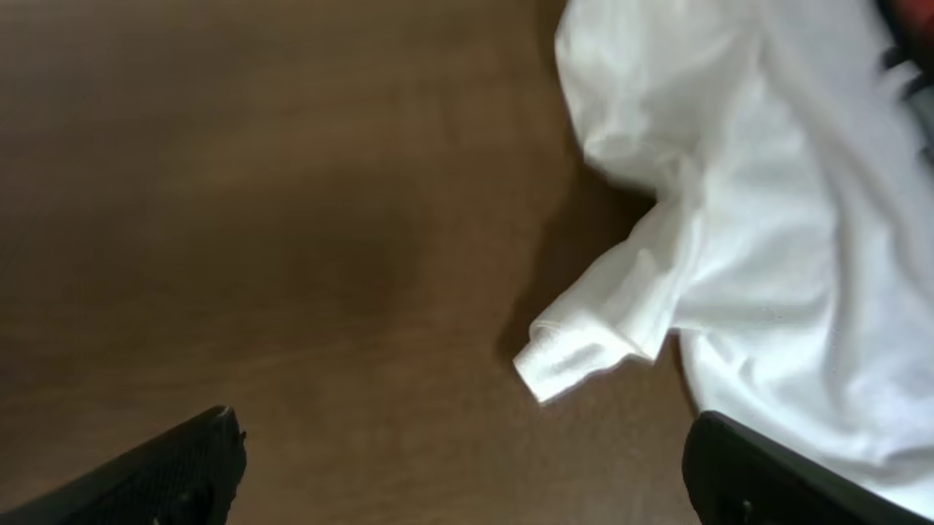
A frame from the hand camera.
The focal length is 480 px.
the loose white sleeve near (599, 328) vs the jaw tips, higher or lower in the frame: higher
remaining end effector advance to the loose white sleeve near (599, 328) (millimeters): 89
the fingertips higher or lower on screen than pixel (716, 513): higher
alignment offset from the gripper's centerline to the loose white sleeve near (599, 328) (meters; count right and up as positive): (0.054, -0.032)
